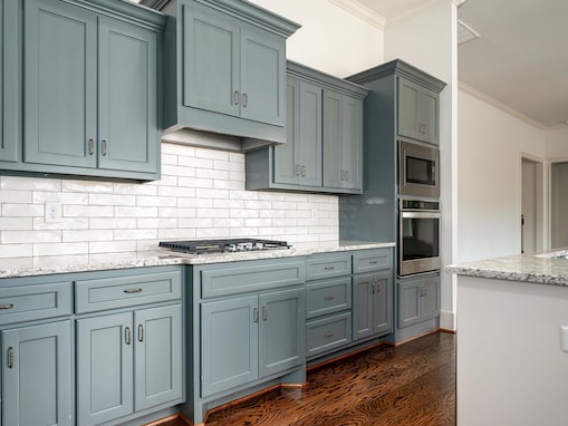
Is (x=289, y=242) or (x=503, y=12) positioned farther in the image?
(x=503, y=12)

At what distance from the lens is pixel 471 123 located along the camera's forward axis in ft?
20.4

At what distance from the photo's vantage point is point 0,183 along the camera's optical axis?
6.62 feet

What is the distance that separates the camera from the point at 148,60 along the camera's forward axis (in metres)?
2.32

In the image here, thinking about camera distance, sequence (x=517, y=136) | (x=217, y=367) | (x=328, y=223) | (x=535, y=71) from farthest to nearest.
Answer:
(x=517, y=136)
(x=535, y=71)
(x=328, y=223)
(x=217, y=367)

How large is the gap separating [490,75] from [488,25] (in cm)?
152

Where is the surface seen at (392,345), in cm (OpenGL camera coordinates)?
(95, -116, -353)

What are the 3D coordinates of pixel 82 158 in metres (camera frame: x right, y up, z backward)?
(-1.08, 0.29, -2.06)

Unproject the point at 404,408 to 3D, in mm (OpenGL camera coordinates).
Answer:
(696, -1138, -2329)

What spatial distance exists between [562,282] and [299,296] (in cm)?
146

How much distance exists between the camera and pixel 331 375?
111 inches

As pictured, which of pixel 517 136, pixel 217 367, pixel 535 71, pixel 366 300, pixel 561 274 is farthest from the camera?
pixel 517 136

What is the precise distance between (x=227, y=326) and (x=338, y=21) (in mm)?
3261

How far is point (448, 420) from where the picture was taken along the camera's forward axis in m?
2.19

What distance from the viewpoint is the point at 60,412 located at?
1.71 meters

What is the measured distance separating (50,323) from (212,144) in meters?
1.63

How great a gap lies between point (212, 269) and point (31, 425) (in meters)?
1.06

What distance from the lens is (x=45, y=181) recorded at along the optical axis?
216 cm

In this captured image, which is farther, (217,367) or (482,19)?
(482,19)

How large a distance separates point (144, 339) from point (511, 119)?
298 inches

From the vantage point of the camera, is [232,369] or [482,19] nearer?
[232,369]

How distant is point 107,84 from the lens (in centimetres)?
215

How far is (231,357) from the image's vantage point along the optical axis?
2.23 metres
